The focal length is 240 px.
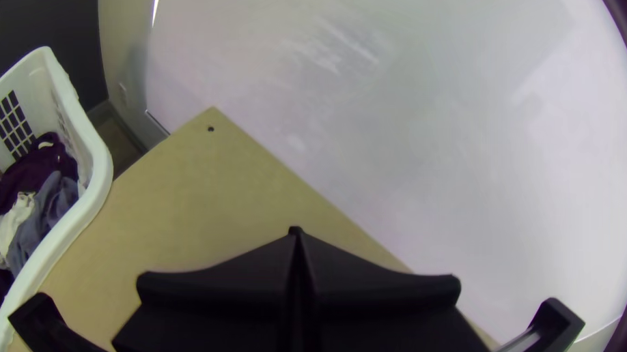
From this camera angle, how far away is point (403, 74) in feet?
0.806

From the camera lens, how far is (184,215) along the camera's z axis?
0.584 feet

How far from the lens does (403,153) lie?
31.1 cm

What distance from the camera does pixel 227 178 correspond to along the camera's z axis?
0.214 meters

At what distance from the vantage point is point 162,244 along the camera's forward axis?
15.7 cm

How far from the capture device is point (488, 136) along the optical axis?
9.13 inches

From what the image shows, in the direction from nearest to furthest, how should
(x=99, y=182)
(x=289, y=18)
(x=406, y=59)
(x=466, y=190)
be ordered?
1. (x=99, y=182)
2. (x=406, y=59)
3. (x=289, y=18)
4. (x=466, y=190)

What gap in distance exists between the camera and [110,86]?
67.1cm

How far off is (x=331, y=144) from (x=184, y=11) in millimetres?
375

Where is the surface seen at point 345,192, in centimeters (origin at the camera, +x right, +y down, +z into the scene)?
(5.6, 2.9, 40.4)

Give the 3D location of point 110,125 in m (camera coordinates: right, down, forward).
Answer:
(-0.987, -0.257, 0.820)

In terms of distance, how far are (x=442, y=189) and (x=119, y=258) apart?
39.0cm

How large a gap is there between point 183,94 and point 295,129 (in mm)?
295

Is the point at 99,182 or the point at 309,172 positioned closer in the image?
the point at 99,182

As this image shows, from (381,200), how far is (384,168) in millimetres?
65

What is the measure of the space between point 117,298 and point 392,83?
0.353 m

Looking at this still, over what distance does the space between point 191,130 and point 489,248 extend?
1.598 feet

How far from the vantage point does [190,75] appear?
0.407 m

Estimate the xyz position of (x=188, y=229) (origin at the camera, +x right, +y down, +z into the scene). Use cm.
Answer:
(-10.4, 4.5, 17.4)

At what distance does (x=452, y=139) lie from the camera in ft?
0.859

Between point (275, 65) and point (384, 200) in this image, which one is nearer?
point (275, 65)

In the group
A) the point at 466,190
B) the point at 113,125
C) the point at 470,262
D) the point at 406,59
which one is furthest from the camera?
the point at 113,125

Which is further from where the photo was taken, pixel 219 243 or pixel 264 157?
pixel 264 157
